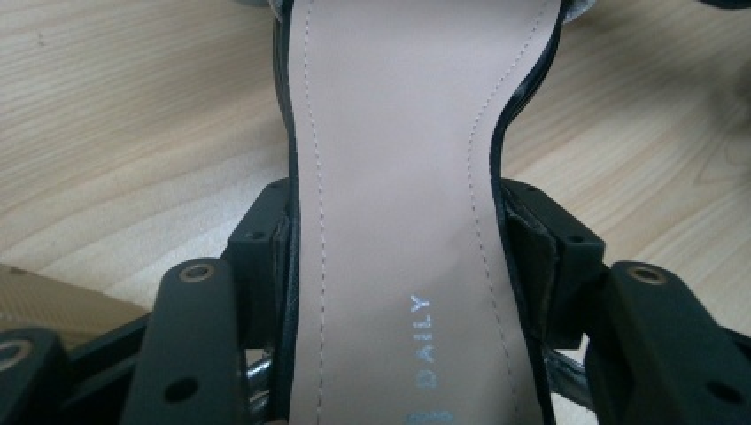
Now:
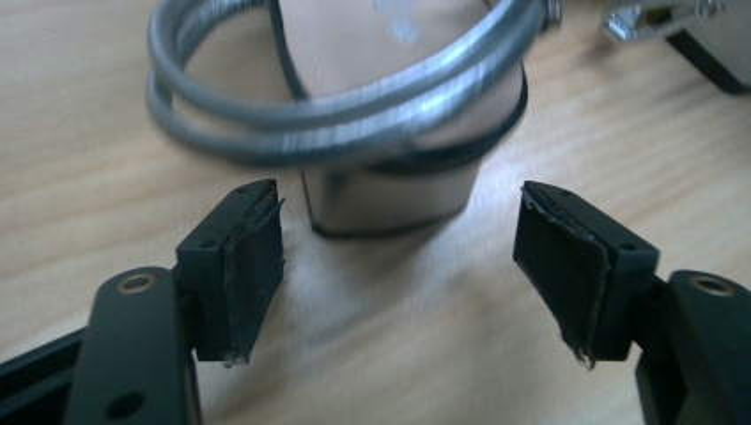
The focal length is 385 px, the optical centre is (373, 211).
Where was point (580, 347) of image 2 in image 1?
on the gripper
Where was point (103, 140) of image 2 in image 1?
[165, 125]
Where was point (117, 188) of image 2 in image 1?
[184, 160]
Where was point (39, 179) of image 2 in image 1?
[128, 158]
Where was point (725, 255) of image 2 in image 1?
[593, 178]
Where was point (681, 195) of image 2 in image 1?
[569, 138]
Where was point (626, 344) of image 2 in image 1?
on the gripper
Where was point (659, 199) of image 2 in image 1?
[555, 142]
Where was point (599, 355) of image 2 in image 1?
on the gripper
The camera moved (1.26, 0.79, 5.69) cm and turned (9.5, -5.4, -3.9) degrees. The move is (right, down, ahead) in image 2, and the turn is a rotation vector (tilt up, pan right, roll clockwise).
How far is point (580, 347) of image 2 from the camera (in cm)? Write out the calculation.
In image 1: it moves with the camera, so can't triangulate
Estimated depth: about 7.7 cm
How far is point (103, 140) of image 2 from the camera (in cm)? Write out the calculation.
In image 1: (165, 125)
Lens distortion: small
With the camera's turn undone = (165, 125) rotated by (-9.5, 5.4, 3.9) degrees = (218, 181)
Shift in x = 218 - 103 = 115 px
Pixels from centre = 218 - 373 = -155 px
Depth = (focal length * move right - pixels from centre * move ahead) / shift = (385 * 1.26 - (-155) * 5.69) / 115 = (485.1 - (-881.95)) / 115 = 1367.05 / 115 = 11.9 cm
